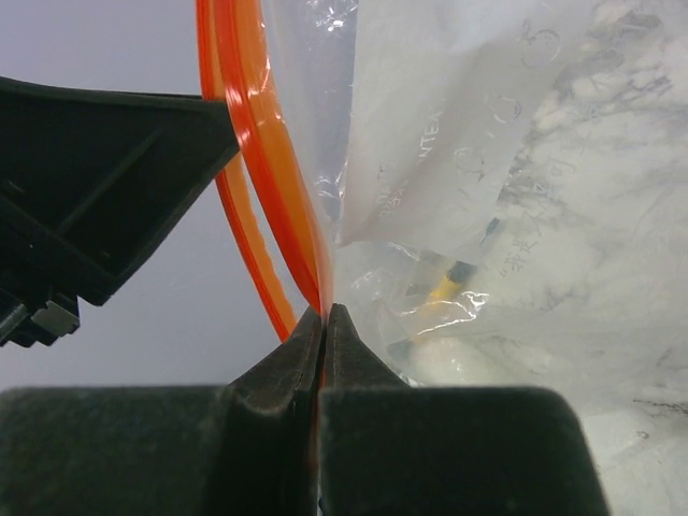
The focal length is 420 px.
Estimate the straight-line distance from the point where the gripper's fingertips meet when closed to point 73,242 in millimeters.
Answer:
84

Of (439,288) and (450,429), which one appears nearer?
(450,429)

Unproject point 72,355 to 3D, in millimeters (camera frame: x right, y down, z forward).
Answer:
(-351, 121, 534)

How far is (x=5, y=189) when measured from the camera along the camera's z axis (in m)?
0.120

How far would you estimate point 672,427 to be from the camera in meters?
0.223

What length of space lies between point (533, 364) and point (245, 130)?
262 mm

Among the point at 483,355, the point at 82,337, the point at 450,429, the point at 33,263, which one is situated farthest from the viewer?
the point at 82,337

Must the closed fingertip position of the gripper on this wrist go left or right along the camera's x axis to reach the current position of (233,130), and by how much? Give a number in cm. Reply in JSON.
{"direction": "left", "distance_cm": 3.5}

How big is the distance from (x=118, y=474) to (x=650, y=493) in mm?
291

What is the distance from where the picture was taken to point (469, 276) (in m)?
0.371

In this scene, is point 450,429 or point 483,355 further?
point 483,355

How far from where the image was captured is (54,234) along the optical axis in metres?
0.120

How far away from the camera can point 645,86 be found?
25.6 centimetres

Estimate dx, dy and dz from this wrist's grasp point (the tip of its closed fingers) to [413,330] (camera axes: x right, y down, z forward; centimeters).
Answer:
(7.2, 5.0, 26.9)

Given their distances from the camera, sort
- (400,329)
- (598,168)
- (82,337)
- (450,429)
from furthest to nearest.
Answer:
(82,337)
(400,329)
(598,168)
(450,429)

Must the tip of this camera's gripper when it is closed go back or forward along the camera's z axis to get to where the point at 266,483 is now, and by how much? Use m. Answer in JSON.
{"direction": "back", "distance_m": 0.096}

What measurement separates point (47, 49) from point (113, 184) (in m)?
0.528

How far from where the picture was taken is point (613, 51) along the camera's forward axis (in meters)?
0.277

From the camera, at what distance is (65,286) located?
12.4cm

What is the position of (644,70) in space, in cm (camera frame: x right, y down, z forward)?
(18.4, -11.7, 25.7)

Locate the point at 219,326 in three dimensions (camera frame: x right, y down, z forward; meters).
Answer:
(-0.184, 0.096, 0.612)

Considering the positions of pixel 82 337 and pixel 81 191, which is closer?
pixel 81 191

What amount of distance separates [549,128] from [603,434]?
8.41 inches

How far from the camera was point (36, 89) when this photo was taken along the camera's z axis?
0.118 metres

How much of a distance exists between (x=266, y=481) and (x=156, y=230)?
109 millimetres

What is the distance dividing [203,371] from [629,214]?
549 millimetres

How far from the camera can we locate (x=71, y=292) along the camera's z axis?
12.6 cm
